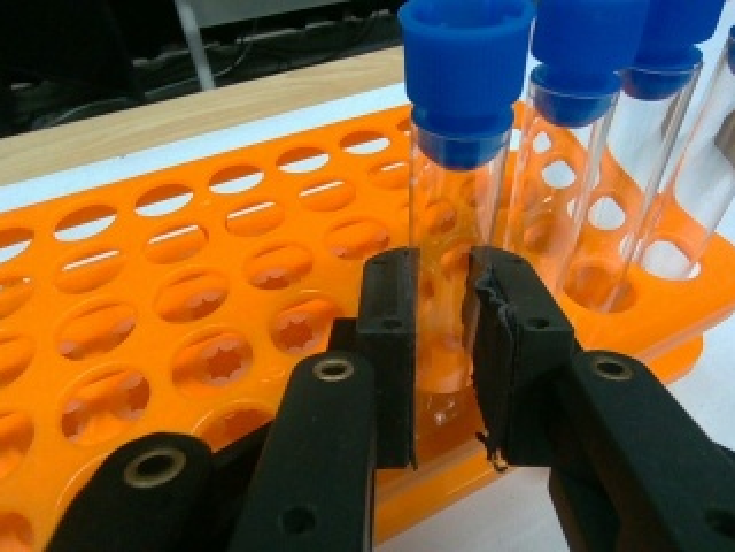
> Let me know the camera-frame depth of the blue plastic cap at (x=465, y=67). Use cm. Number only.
5.1
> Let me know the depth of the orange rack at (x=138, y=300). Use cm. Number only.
12.7
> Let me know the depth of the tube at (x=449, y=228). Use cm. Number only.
6.9
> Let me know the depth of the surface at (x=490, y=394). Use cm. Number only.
7.9
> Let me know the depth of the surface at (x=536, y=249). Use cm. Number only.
9.0
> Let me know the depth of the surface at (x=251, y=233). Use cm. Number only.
14.4
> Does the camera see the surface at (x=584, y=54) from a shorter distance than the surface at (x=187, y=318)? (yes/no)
Yes
